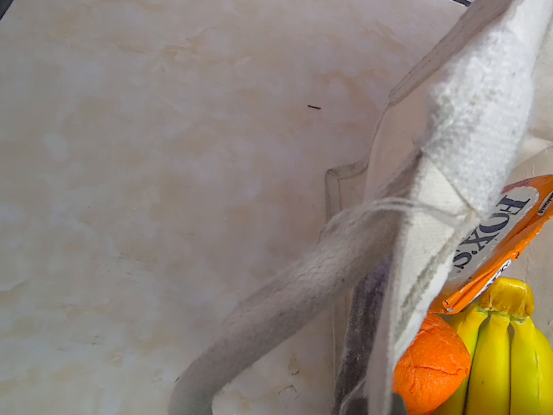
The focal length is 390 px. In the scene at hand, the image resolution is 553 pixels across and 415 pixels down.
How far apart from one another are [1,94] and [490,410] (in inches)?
17.59

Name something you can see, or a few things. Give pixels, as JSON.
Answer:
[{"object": "handle", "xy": [230, 339]}]

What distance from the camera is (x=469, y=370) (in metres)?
0.269

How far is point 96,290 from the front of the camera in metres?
0.317

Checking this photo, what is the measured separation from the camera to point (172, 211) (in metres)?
0.345

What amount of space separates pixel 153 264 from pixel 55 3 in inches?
9.99

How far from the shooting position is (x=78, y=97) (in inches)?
14.74

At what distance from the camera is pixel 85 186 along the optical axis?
34.6 centimetres

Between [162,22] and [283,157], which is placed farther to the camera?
[162,22]

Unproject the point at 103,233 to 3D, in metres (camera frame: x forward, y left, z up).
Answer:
(0.333, 0.125, -0.018)

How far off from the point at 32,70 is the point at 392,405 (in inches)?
15.77

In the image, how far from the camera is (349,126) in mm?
395

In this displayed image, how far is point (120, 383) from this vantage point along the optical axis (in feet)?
0.971

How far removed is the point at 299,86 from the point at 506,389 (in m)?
0.323

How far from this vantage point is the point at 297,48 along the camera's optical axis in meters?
0.425

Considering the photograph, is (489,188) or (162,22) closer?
(489,188)

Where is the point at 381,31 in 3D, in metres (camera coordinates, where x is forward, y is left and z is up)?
(0.452, -0.132, 0.204)

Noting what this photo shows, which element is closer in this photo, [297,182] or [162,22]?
[297,182]
